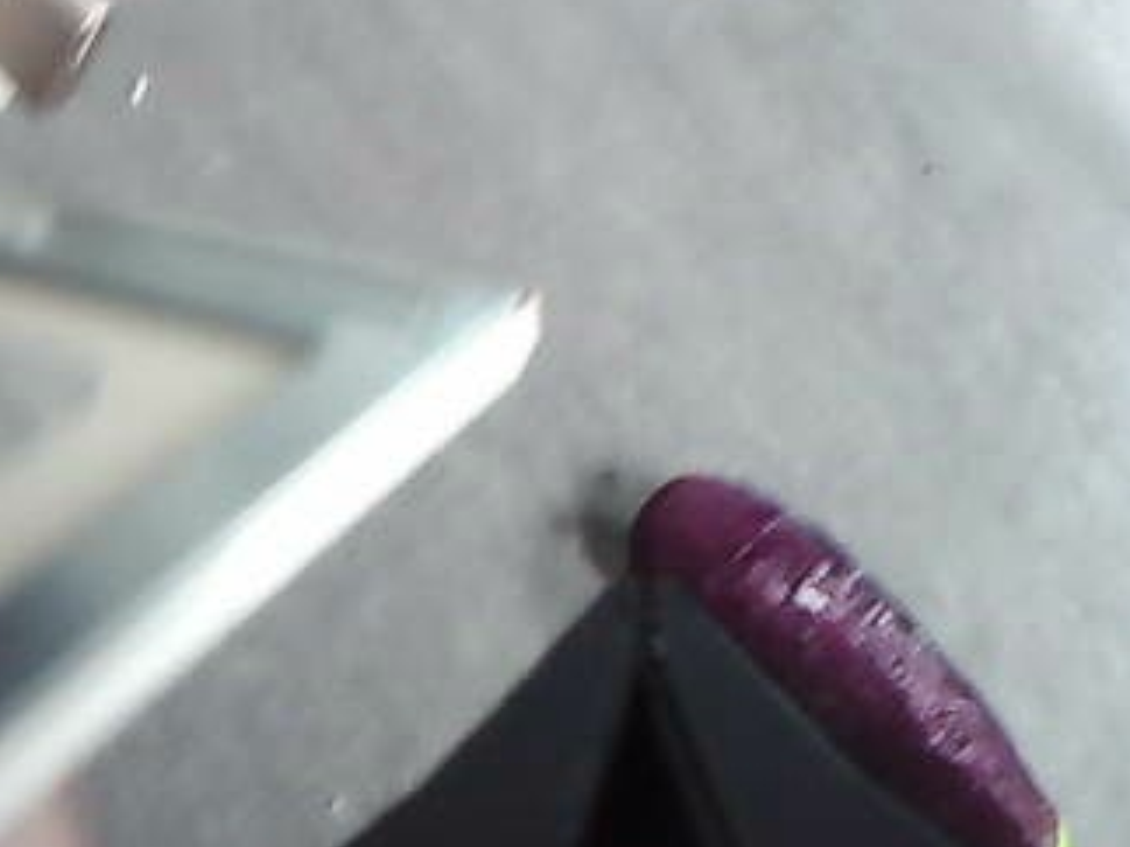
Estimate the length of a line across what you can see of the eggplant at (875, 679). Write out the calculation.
True size: about 13.7 cm
Endpoints: (650, 497), (1057, 827)
Apparent size = sqrt((1057 - 650)^2 + (827 - 497)^2) = 524 px
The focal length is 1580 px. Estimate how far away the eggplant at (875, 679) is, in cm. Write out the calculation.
Distance = focal length * true size / apparent size = 1580 * 13.7 / 524 = 41.3 cm
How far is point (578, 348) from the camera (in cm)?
44.8
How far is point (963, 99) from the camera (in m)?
0.66
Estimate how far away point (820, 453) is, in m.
0.49
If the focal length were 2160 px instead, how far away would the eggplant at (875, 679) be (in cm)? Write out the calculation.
Distance = focal length * true size / apparent size = 2160 * 13.7 / 524 = 56.5 cm
